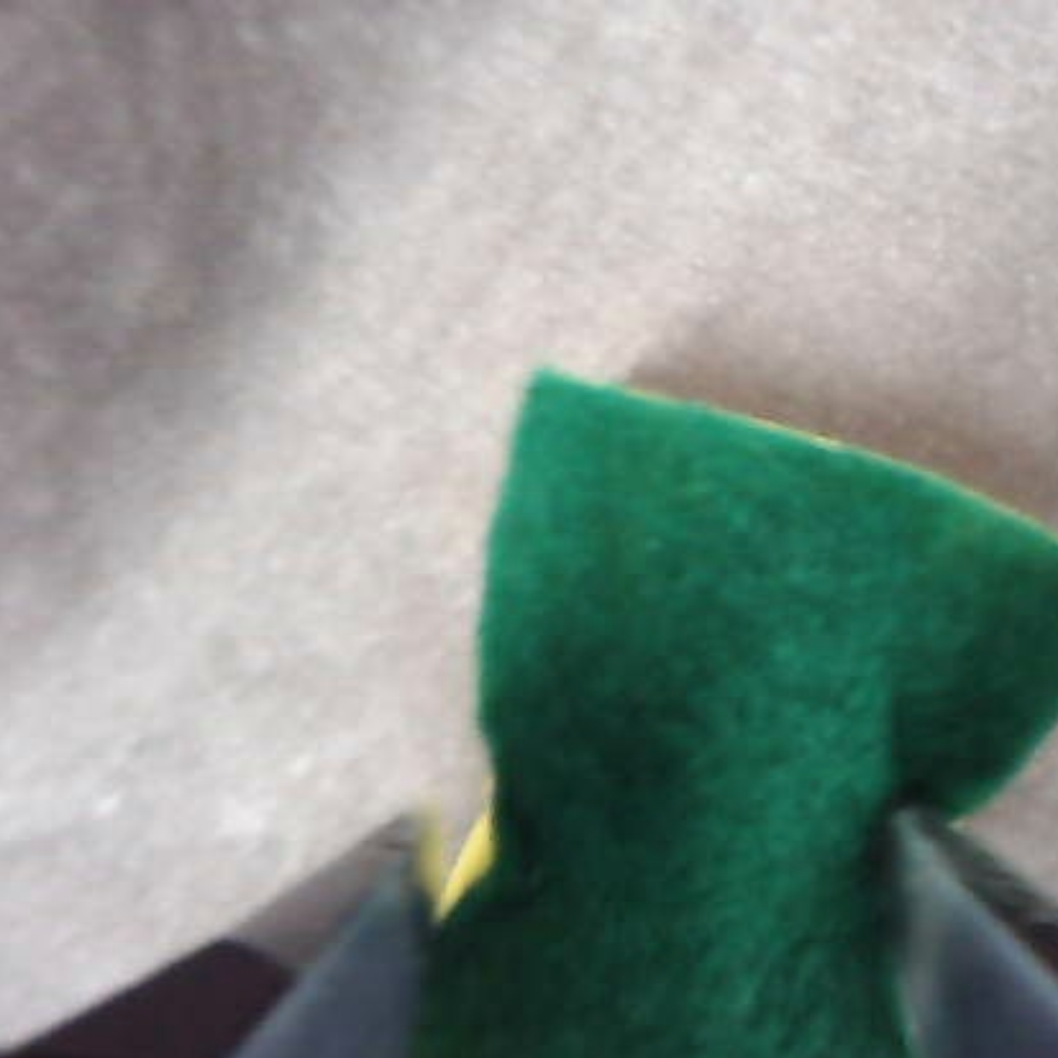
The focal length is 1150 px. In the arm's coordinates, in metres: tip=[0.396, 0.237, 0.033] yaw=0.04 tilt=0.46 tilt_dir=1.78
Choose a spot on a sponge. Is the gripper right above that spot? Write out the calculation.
Sponge: at (723, 849)
Where the gripper would land: (664, 834)
Gap right in the picture ≈ 0.007 m
Gap up in the picture ≈ 0.001 m
Picture right, in the arm's axes = (cos(yaw), sin(yaw)) = (cos(0.04), sin(0.04)) = (0.999, 0.040)
Picture up, in the arm's axes = (-sin(yaw), cos(yaw)) = (-0.040, 0.999)
Move = gap right × picture right + gap up × picture up = 0.007 × (0.999, 0.040) + 0.001 × (-0.040, 0.999) = (0.007, 0.001) m
Goal = tip + move = (0.396, 0.237) + (0.007, 0.001) = (0.403, 0.238) m
Length of the move = √(0.007² + 0.001²) = 0.007 m
Lined up (within 0.02 m)? 0.007 < 0.02, so yes
